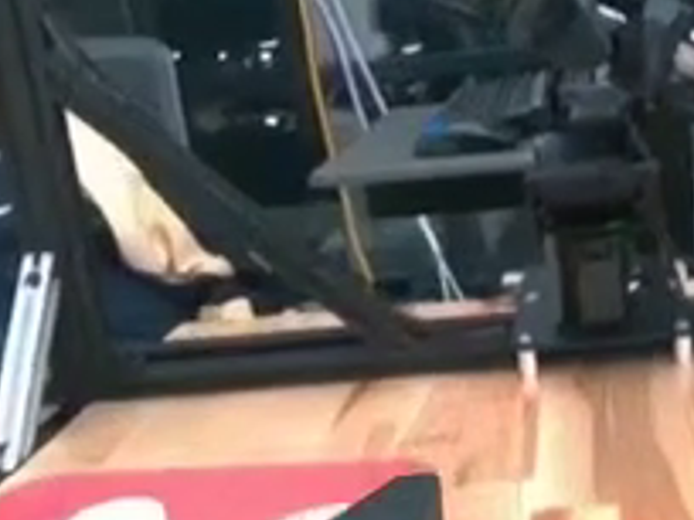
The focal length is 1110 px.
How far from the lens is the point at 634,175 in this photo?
0.699m

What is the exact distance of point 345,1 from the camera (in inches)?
152.12

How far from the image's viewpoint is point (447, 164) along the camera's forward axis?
130.0 cm

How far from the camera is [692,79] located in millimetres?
625

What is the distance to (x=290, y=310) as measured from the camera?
89.8 centimetres

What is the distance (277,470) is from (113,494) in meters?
0.078

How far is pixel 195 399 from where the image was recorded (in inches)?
31.88

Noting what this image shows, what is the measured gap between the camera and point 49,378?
82.6 cm

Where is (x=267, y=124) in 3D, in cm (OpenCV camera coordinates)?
(-24.4, -46.3, 399.3)

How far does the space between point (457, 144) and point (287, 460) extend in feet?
2.390

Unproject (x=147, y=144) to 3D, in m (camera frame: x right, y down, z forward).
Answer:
(-0.123, -0.075, 0.781)

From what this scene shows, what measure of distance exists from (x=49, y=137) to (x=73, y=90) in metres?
0.036

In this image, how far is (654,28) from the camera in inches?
22.83

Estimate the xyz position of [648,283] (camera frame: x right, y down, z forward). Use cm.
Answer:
(21.6, 1.6, 77.3)

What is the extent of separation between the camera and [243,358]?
0.841m
